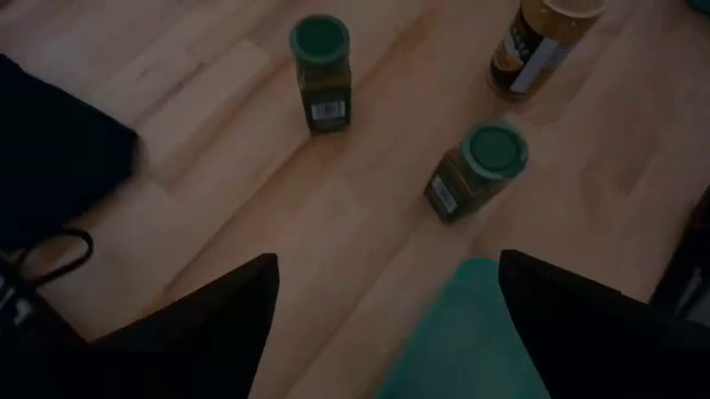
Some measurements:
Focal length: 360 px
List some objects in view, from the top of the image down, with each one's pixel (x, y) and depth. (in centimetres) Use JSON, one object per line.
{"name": "glass jar with black label", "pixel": [541, 34], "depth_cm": 28.8}
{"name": "spice jar with green lid", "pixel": [320, 43], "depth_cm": 26.4}
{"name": "spice jar with green lid", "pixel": [492, 155], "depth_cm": 23.8}
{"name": "black object", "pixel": [60, 155], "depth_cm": 32.4}
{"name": "black object", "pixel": [686, 280], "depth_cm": 31.3}
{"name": "teal cloth", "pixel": [468, 345], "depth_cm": 30.4}

